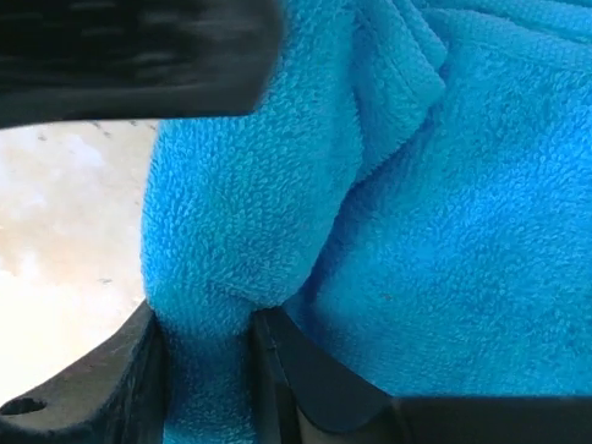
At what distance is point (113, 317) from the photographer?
0.16 m

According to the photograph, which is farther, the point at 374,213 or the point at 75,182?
the point at 75,182

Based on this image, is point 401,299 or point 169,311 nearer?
point 169,311

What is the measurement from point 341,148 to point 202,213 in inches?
1.25

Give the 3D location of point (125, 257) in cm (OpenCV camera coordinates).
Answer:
(-5.3, 1.1, 15.8)

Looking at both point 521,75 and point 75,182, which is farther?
point 75,182

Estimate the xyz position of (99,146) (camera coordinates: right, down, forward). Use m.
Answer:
(-0.058, -0.023, 0.151)

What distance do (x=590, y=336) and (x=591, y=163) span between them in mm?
41

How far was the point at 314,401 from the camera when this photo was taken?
2.94 inches

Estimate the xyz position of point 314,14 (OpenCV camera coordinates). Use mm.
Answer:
(3, -39, 101)

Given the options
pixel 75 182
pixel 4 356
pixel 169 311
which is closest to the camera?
pixel 169 311

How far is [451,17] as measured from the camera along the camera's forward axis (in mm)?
122

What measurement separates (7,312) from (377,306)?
0.413 ft

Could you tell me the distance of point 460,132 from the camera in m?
0.12

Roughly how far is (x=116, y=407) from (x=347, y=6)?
0.269ft

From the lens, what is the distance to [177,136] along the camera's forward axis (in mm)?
105

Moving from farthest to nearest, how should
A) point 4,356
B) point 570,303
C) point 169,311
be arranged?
1. point 4,356
2. point 570,303
3. point 169,311

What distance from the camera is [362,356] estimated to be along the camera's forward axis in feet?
0.44

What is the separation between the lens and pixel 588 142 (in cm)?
12.4

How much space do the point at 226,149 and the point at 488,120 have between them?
6.0 cm

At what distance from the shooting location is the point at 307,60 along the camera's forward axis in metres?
0.10

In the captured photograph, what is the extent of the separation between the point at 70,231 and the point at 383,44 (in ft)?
0.35

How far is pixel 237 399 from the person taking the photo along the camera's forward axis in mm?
121
